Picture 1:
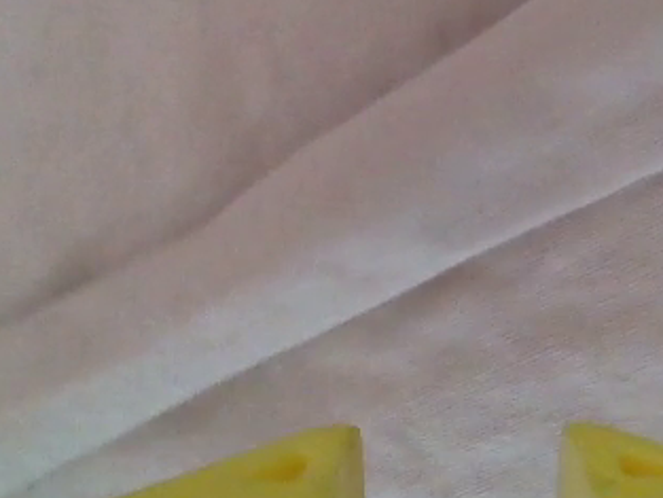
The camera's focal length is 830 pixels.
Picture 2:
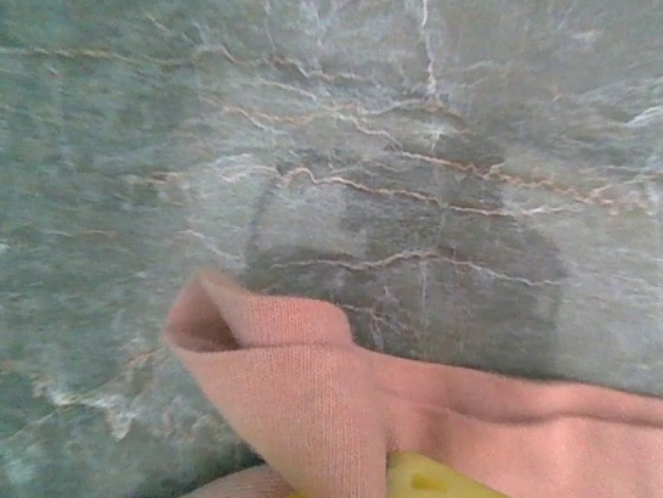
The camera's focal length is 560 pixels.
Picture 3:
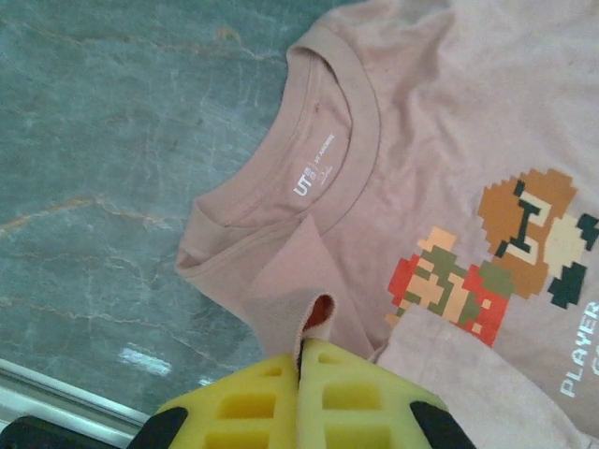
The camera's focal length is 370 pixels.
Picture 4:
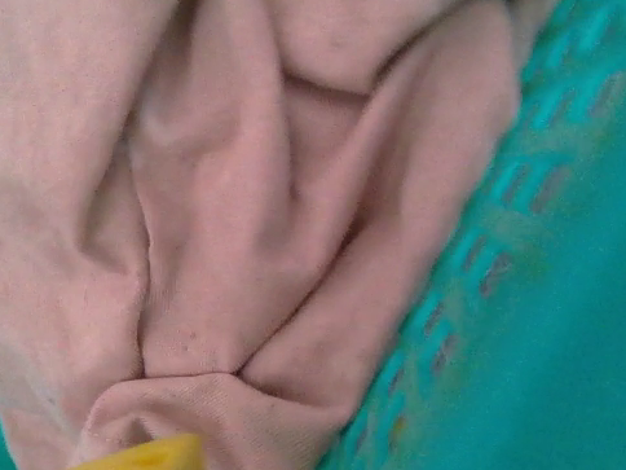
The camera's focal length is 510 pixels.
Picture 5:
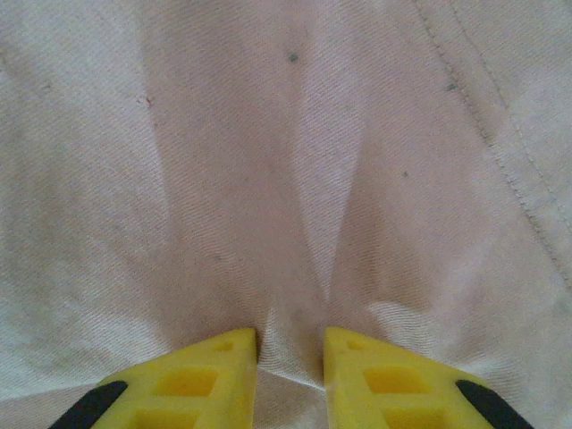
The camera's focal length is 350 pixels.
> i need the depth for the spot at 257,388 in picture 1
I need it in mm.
156
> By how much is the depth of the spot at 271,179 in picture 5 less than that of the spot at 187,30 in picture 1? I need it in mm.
54
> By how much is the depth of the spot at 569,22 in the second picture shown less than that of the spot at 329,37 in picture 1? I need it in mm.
41
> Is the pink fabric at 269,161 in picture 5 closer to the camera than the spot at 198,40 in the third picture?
yes
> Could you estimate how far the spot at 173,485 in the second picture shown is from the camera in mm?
113
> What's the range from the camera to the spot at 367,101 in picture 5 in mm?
84
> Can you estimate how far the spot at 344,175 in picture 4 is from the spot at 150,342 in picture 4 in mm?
68
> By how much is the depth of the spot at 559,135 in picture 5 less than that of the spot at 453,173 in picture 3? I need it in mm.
204
